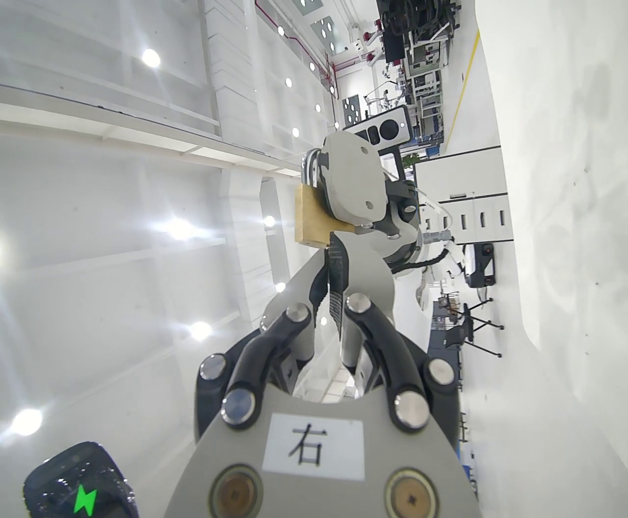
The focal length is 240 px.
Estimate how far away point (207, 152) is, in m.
3.241
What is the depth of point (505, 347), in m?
2.851
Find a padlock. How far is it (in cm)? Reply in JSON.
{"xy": [310, 216], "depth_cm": 15.5}
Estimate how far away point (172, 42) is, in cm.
345.1
